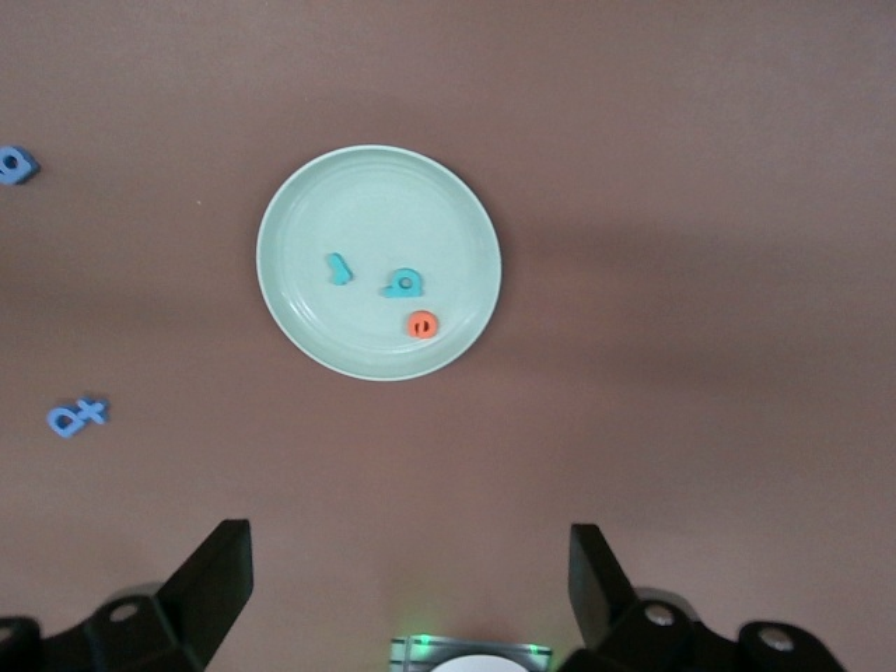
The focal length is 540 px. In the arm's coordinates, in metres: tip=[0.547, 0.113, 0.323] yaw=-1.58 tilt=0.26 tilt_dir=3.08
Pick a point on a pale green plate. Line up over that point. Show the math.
Pale green plate: at (387, 209)
Going straight down, the gripper lands at: (439, 268)
Offset right in the picture ≈ -0.042 m
Offset up in the picture ≈ 0.051 m
Picture right, in the arm's axes = (cos(yaw), sin(yaw)) = (cos(-1.58), sin(-1.58)) = (-0.009, -1.000)
Picture up, in the arm's axes = (-sin(yaw), cos(yaw)) = (1.000, -0.009)
Move = offset right × picture right + offset up × picture up = -0.042 × (-0.009, -1.000) + 0.051 × (1.000, -0.009) = (0.051, 0.042) m
New position = tip + move = (0.547, 0.113) + (0.051, 0.042) = (0.598, 0.155) m
Distance to move = √(0.051² + 0.042²) = 0.066 m
Lined up already (within 0.02 m)? 0.066 ≥ 0.02, so no
